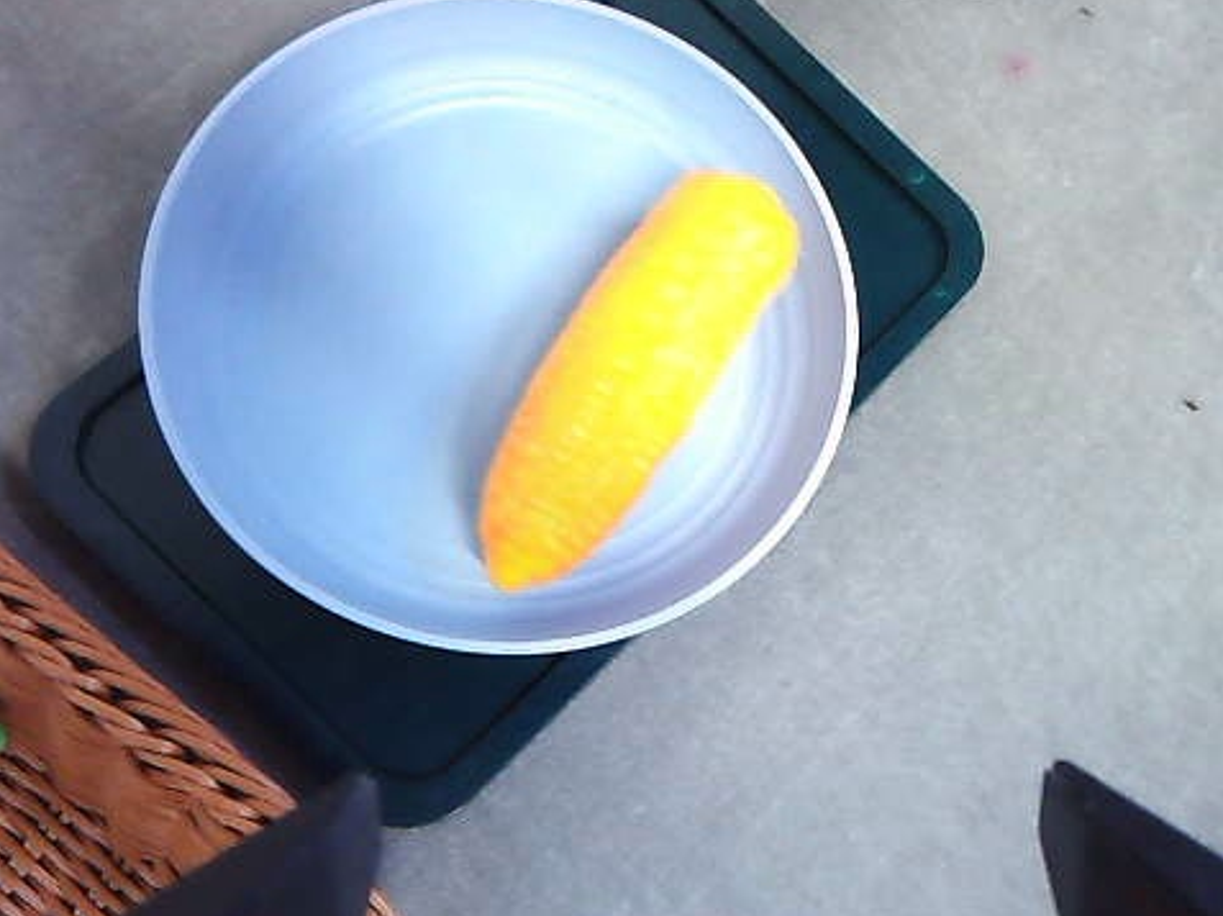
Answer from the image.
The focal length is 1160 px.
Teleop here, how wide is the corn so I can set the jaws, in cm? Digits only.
4.6

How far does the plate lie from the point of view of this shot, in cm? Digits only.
36.1

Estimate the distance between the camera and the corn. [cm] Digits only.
31.6

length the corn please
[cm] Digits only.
13.8

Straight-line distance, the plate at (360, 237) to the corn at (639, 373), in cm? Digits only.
11.0

